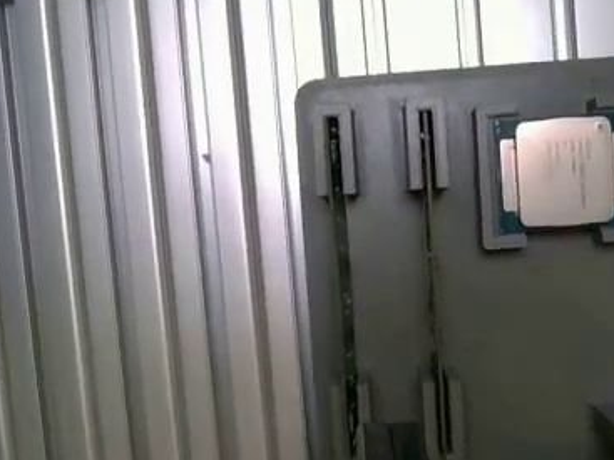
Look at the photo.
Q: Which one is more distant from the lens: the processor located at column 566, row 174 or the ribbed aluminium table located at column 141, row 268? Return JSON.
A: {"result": "ribbed aluminium table"}
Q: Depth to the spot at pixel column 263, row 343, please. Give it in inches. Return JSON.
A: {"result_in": 11.4}
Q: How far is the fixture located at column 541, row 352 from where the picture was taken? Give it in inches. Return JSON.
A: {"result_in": 10.6}
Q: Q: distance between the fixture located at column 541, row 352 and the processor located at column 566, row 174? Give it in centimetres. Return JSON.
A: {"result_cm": 7.5}
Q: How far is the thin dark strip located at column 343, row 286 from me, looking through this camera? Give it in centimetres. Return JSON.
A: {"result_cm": 27.4}
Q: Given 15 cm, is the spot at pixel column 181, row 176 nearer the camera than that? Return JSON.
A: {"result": false}
